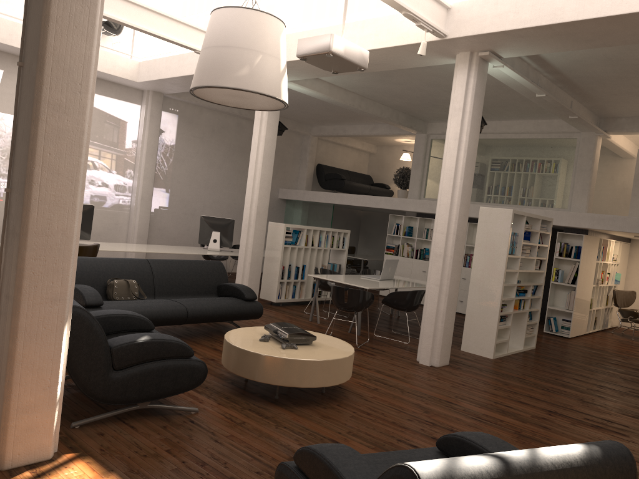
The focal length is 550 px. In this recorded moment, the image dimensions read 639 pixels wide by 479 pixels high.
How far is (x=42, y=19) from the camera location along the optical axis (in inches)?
156

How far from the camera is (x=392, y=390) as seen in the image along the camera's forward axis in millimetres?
7276

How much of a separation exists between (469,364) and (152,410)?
560 cm

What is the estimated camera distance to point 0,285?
422 centimetres

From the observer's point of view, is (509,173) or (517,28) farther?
(509,173)

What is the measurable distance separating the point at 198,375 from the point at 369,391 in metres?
2.51

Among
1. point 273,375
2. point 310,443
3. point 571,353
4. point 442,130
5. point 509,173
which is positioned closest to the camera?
point 310,443

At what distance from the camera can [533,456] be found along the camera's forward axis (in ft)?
8.76

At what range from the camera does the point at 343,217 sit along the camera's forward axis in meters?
22.1

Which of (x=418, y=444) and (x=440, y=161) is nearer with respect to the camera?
(x=418, y=444)

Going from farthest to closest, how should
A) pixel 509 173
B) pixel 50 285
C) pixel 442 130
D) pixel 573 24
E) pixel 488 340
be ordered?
pixel 442 130 > pixel 509 173 > pixel 488 340 > pixel 573 24 > pixel 50 285

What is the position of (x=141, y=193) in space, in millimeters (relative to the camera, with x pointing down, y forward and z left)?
(-1251, 15094, 4859)

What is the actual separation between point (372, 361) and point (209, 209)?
32.7 feet

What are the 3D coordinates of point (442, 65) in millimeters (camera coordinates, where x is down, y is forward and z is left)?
(-3345, 10652, -2372)

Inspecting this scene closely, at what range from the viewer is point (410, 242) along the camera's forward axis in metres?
16.5

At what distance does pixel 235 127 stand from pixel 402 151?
23.8 feet

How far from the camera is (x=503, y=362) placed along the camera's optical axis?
9739mm

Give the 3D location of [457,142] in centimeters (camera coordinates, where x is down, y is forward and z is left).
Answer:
(-152, 869, -217)

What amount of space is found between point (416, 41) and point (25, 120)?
6.13 metres

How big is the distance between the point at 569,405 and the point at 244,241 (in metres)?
7.05

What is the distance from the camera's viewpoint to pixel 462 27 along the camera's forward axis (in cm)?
798

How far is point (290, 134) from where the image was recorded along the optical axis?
63.7 feet

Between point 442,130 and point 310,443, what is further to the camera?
point 442,130
